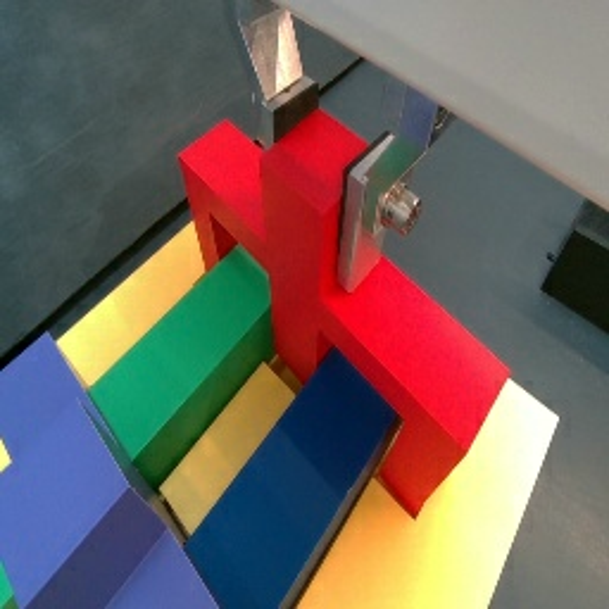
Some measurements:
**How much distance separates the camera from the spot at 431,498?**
approx. 6.7 inches

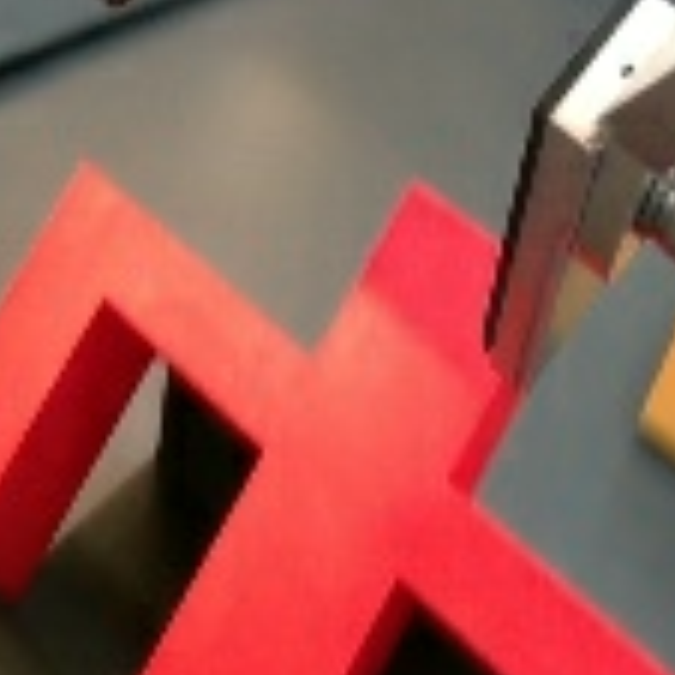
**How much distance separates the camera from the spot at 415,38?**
approx. 17.6 inches

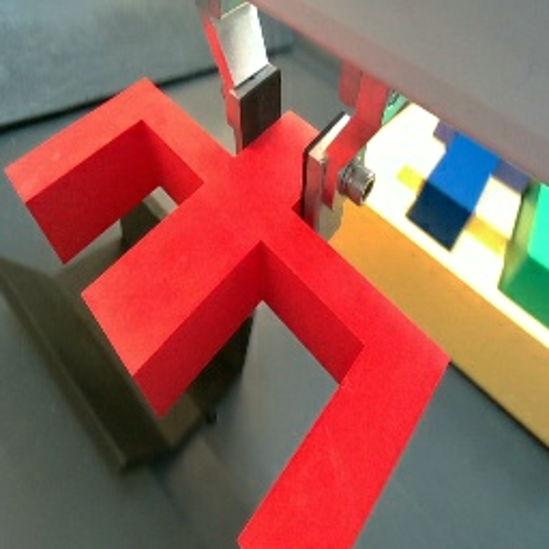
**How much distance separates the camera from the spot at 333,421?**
approx. 3.4 inches

